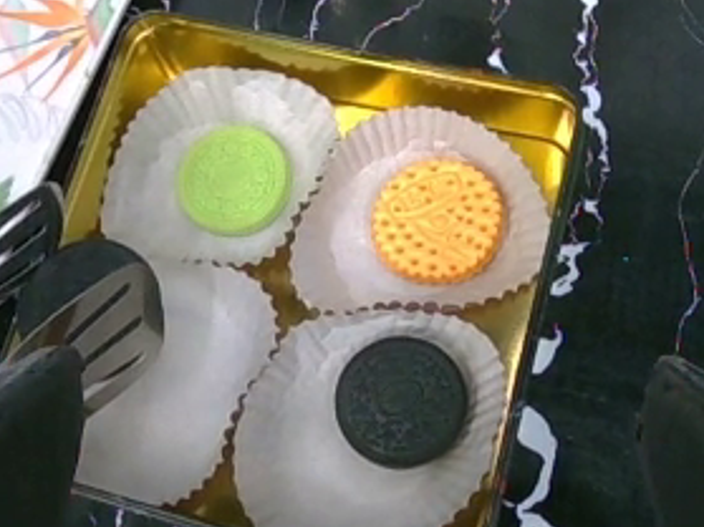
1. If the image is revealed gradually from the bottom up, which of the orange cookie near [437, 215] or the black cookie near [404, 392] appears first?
the black cookie
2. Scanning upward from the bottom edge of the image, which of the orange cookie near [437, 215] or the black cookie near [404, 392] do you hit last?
the orange cookie
